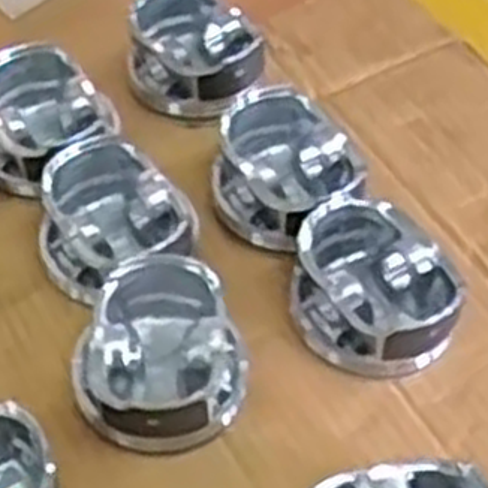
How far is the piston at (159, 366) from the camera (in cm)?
54.9
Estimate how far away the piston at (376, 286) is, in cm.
57.7
